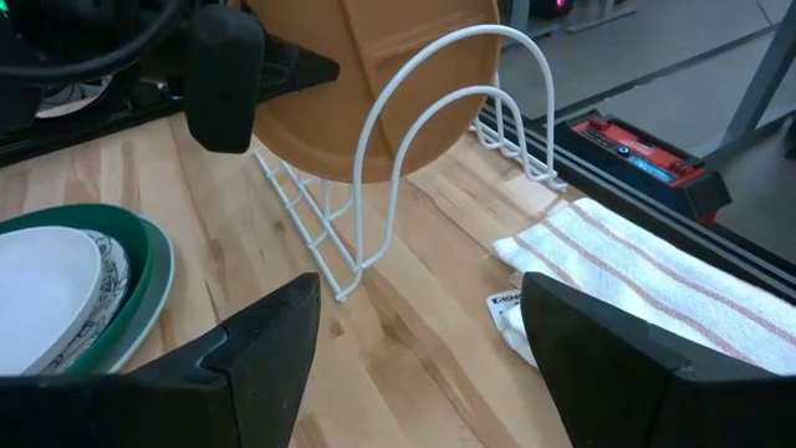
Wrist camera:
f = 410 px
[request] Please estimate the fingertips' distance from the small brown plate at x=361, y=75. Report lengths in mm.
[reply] 220 mm
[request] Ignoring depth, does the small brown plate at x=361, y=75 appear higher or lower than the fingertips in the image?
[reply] higher
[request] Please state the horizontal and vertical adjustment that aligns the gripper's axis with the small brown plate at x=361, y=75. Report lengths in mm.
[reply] left 36 mm, then up 51 mm
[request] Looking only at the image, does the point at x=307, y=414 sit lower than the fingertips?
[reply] yes
